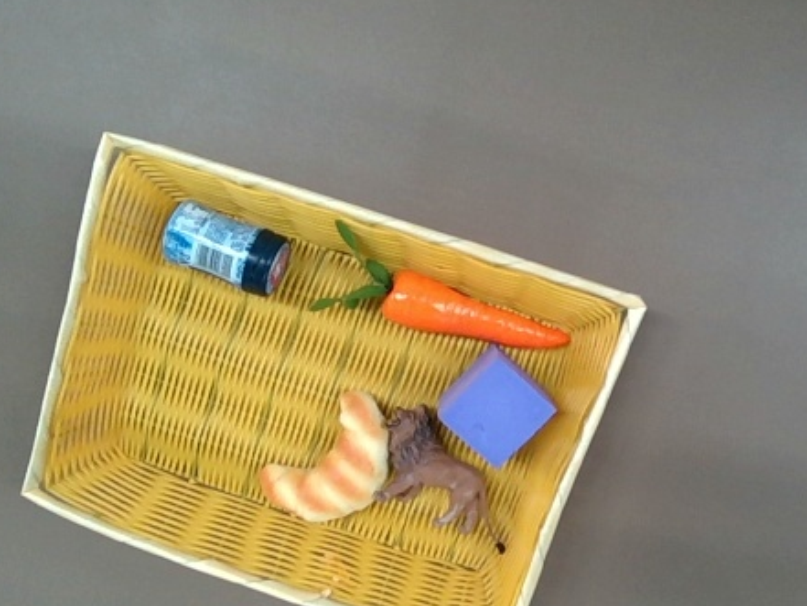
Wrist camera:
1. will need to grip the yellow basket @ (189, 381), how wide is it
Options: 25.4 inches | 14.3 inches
14.3 inches
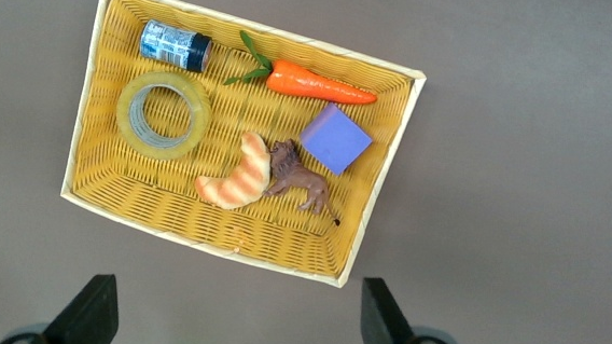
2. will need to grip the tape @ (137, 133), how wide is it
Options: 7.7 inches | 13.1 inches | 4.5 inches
4.5 inches
